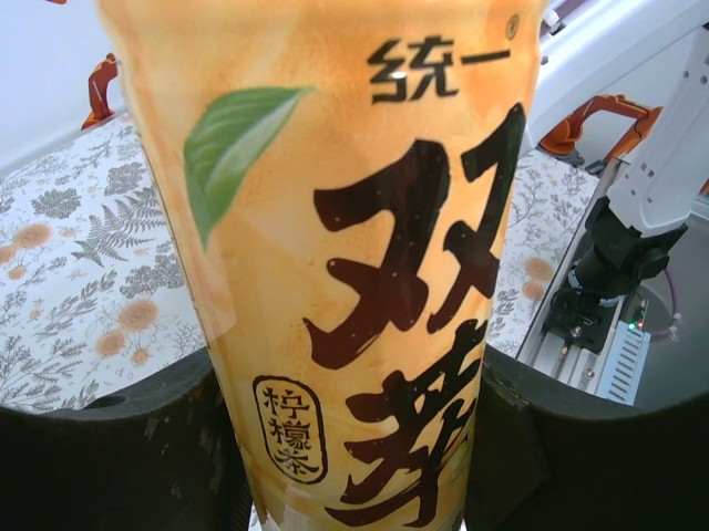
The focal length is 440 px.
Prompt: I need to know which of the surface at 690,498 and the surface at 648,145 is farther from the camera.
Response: The surface at 648,145 is further away.

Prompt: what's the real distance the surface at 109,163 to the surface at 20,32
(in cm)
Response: I'd say 19.1 cm.

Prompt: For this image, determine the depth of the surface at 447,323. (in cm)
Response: It's about 6.3 cm away.

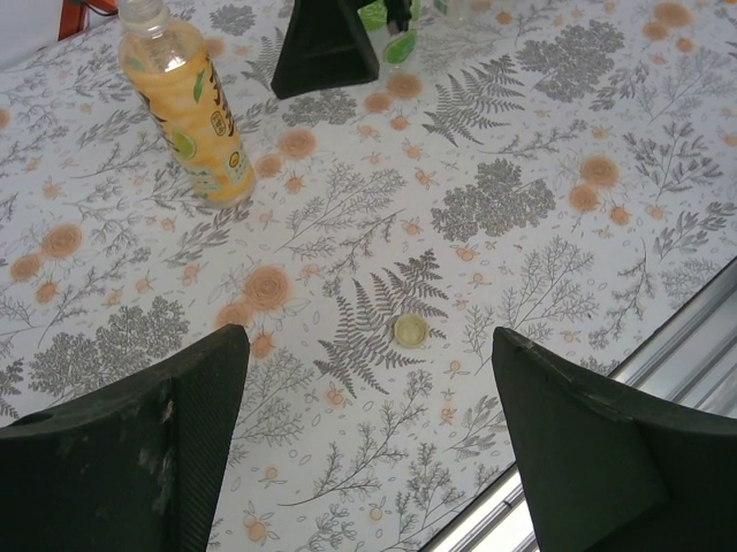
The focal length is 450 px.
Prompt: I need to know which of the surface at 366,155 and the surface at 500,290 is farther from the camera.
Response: The surface at 366,155 is further away.

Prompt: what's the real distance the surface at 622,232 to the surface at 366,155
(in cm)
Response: I'd say 27.3 cm.

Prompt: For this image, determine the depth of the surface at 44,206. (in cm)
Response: It's about 47.3 cm away.

